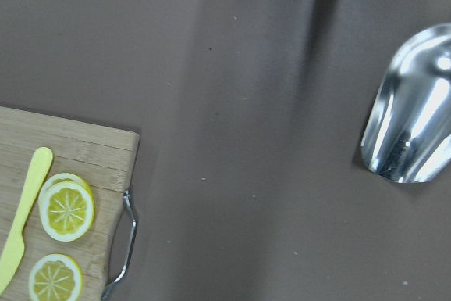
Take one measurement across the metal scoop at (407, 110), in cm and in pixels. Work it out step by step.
Physical size: about 13.0 cm
Edges: (407, 41), (407, 182)
Size in pixels = 182 - 41 = 141 px
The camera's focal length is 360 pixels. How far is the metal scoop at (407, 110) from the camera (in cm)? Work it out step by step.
Depth = focal length * physical size / size in pixels = 360 * 13.0 / 141 = 33.2 cm
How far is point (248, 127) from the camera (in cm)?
38.0
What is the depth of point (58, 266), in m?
0.37
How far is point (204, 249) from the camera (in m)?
0.37
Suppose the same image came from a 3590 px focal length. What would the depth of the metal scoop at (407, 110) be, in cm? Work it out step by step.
Depth = focal length * physical size / size in pixels = 3590 * 13.0 / 141 = 331.0 cm
